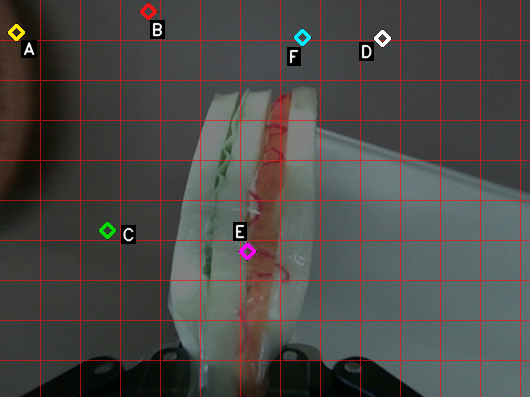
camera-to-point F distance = 30.6 cm
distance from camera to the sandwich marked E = 12.3 cm
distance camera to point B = 30.9 cm
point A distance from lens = 26.5 cm
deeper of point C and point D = Point C
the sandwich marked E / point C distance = 26.9 cm
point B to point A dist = 9.8 cm
